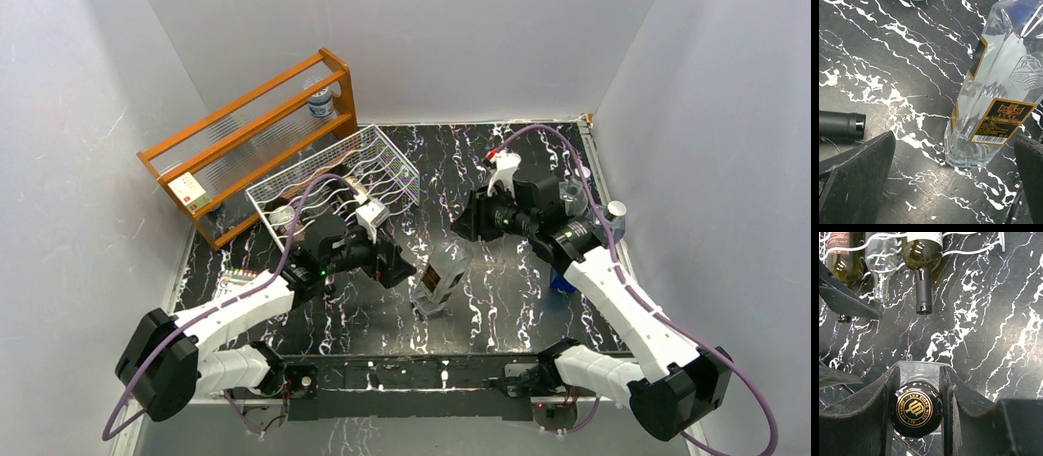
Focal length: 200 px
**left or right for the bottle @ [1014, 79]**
Right.

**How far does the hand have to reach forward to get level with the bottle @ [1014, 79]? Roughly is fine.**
0.04 m.

